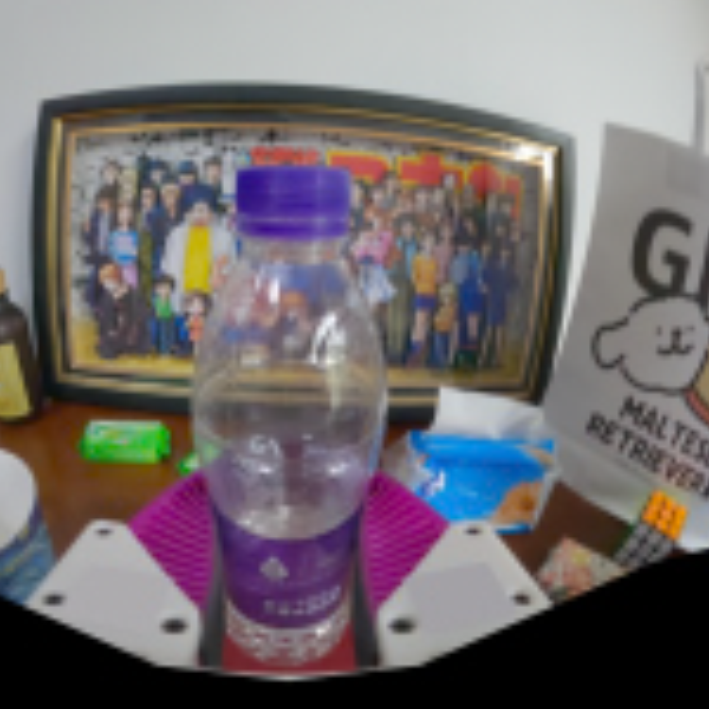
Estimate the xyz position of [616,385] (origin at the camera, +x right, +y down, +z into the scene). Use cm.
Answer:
(24.7, 3.6, 32.6)

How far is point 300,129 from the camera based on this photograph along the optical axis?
14.16 inches

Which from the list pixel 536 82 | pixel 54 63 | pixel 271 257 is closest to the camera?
pixel 271 257

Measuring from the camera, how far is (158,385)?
401 millimetres

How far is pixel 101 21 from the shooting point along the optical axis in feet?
0.958

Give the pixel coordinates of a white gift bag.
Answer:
(692, 347)

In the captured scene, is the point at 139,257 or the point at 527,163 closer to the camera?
the point at 139,257

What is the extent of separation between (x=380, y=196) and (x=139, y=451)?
342 mm

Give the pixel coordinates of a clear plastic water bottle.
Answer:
(285, 418)

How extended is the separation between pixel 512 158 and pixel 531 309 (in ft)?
0.573

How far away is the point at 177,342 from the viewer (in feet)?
1.308

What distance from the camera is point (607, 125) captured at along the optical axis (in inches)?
10.72

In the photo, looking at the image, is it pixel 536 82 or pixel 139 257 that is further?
pixel 536 82

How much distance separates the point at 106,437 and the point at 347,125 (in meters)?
0.384

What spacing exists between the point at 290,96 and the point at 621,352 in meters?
0.386

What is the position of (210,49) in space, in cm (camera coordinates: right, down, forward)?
(-15.0, -33.7, 34.5)

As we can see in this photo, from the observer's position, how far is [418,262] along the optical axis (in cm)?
41.8

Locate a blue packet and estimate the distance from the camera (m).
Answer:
[484, 475], 0.319 m

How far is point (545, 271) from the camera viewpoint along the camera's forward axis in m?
0.438

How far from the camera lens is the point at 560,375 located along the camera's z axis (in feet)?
1.225
